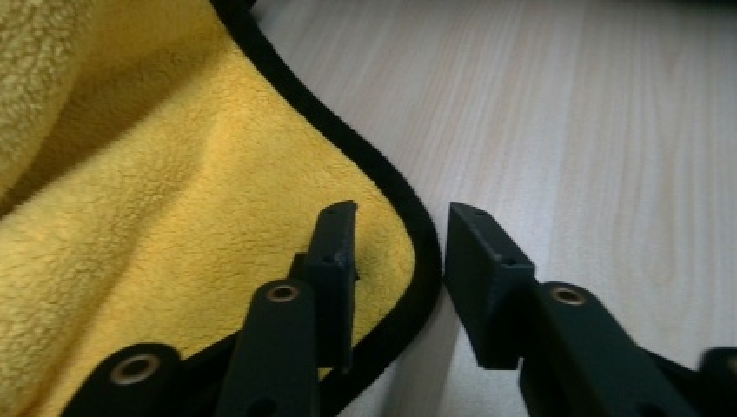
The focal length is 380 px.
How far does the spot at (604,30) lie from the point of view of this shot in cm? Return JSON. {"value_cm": 17.3}
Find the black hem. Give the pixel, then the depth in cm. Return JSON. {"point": [409, 209], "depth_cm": 12.3}
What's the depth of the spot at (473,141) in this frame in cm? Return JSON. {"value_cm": 14.0}
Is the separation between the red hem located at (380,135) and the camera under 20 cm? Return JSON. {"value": null}
